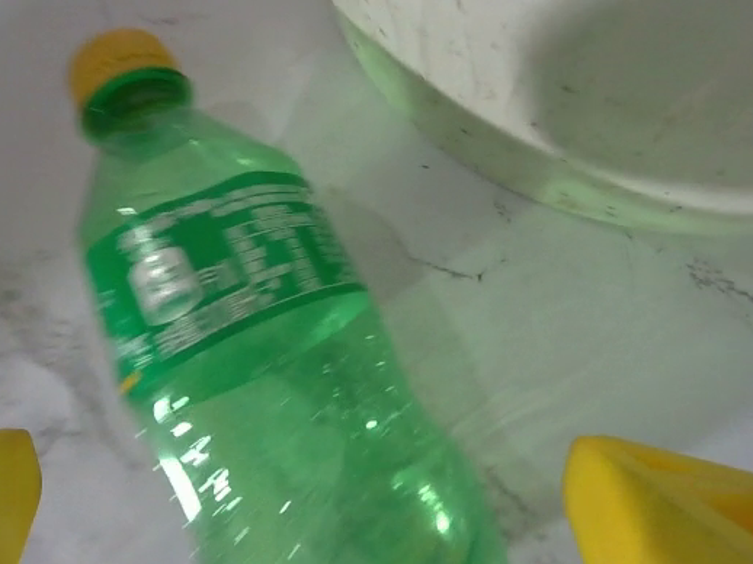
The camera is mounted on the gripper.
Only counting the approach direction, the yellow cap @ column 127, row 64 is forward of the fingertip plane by 8 centimetres.
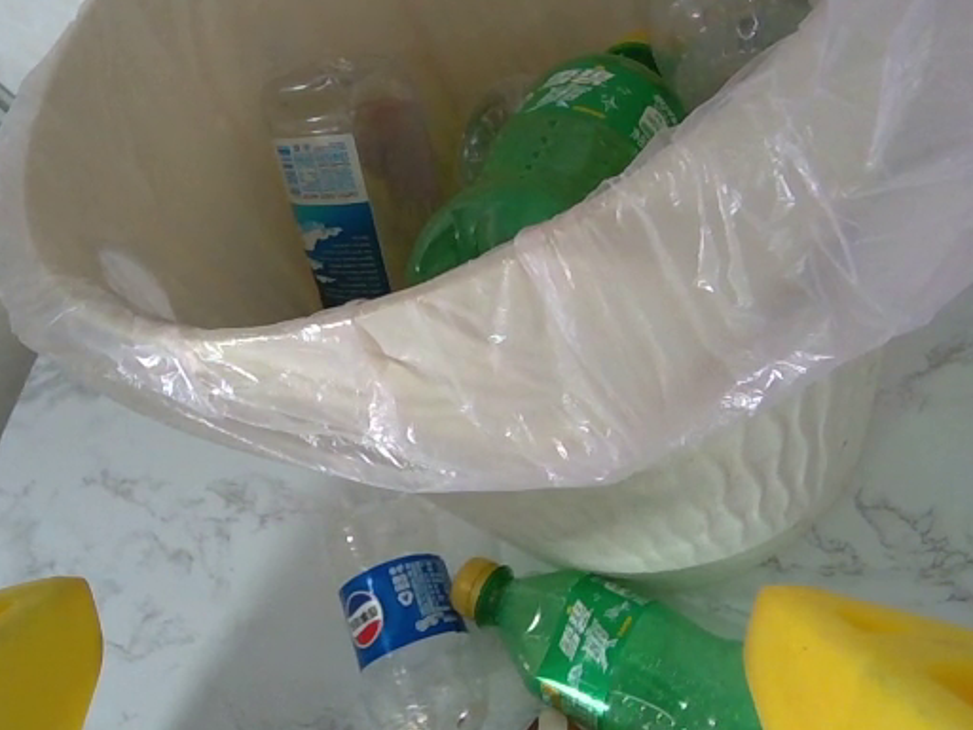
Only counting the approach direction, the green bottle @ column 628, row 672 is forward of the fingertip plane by 15 centimetres.
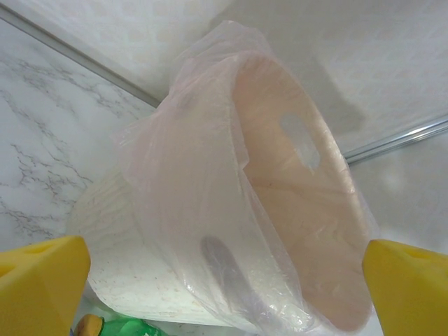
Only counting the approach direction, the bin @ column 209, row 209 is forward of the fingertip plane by 7 centimetres.
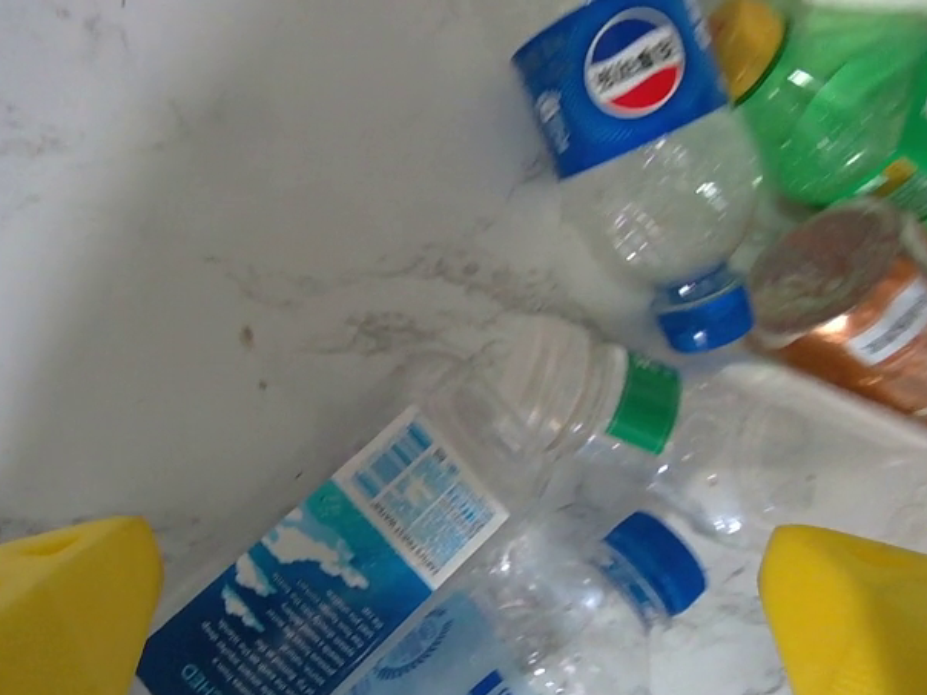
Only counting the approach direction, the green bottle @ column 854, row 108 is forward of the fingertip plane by 14 centimetres.
